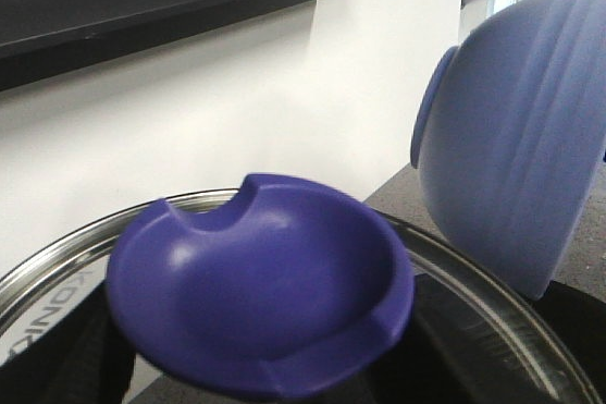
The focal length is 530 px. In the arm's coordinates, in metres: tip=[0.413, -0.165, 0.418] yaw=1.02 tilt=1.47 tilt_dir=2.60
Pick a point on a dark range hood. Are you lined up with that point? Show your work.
Dark range hood: at (20, 2)
Where the gripper would land if it went straight down: (256, 310)
Offset right in the image ≈ -0.106 m
Offset up in the image ≈ 0.171 m
Image right, in the arm's axes = (cos(yaw), sin(yaw)) = (cos(1.02), sin(1.02)) = (0.523, 0.852)
Image up, in the arm's axes = (-sin(yaw), cos(yaw)) = (-0.852, 0.523)
Move = offset right · image right + offset up · image up = -0.106 · (0.523, 0.852) + 0.171 · (-0.852, 0.523) = (-0.201, -0.001) m
Target = tip + move = (0.413, -0.165) + (-0.201, -0.001) = (0.212, -0.166) m
Distance to move = √((-0.201)² + (-0.001)²) = 0.201 m
Lined up (within 0.02 m)? 0.201 ≥ 0.02, so no
